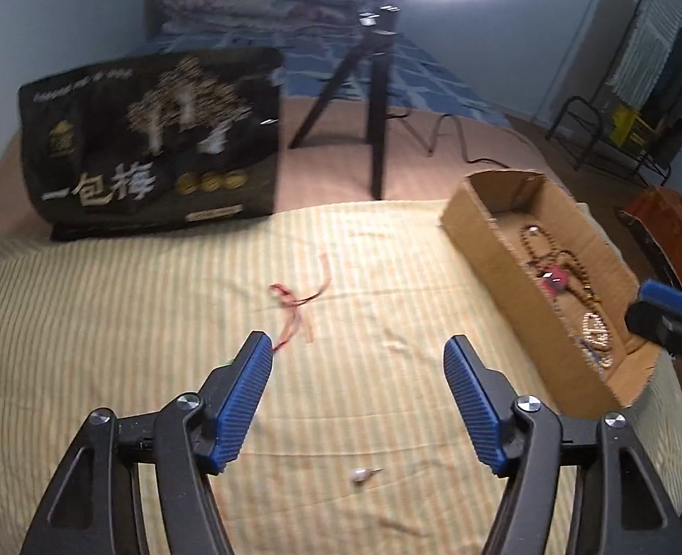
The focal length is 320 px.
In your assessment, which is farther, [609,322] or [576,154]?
[576,154]

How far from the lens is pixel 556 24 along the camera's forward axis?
3.632 feet

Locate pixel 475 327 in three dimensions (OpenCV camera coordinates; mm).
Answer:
(112, 43, 252)

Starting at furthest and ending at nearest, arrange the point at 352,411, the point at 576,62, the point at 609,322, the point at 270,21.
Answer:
the point at 576,62, the point at 270,21, the point at 609,322, the point at 352,411

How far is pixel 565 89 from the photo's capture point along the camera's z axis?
58.13 inches

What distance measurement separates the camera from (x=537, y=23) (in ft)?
3.70

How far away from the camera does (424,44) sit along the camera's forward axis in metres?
1.28

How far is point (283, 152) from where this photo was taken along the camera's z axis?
35.7 cm

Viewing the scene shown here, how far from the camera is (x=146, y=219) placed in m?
0.23

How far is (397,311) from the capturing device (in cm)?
25.0

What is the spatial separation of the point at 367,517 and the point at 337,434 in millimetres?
59

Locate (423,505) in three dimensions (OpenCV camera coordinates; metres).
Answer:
(0.051, 0.147, 0.164)

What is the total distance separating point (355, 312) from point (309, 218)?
101mm

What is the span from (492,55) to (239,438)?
6.532 ft

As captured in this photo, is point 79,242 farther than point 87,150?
Yes

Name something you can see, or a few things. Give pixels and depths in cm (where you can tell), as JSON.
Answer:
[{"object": "ring light tripod", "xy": [372, 99]}, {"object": "striped cloth", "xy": [119, 324], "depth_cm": 19.4}]

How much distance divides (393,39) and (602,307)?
0.38 metres

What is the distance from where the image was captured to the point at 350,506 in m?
0.16
